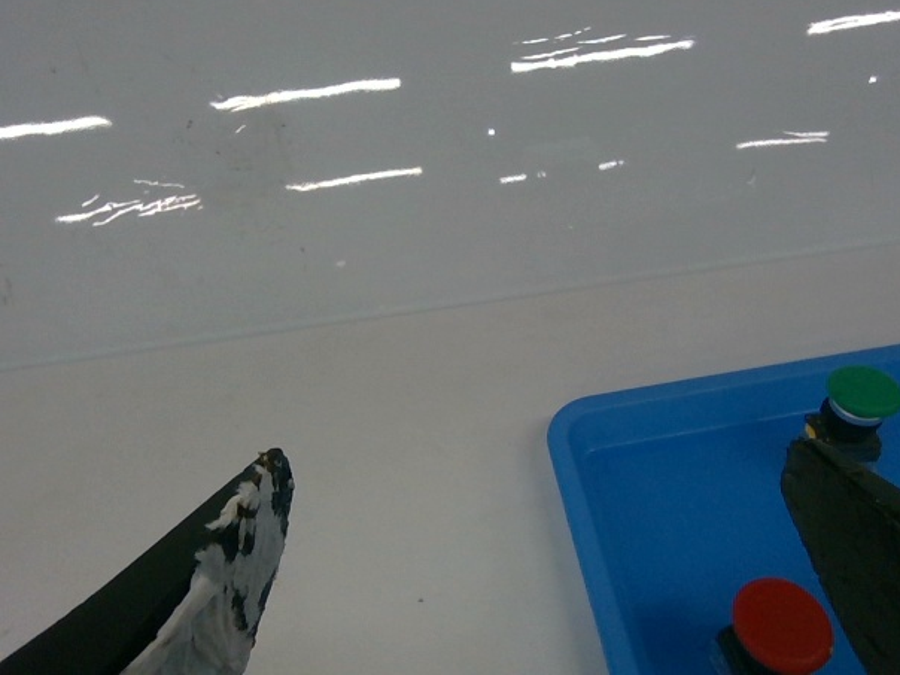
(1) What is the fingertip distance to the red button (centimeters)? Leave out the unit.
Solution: 19.7
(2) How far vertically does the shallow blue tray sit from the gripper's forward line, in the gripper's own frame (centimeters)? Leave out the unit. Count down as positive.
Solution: 20.1
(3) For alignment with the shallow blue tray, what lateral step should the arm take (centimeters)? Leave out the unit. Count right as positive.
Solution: 10.6
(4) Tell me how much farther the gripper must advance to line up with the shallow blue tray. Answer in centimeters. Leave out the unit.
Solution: 21.2
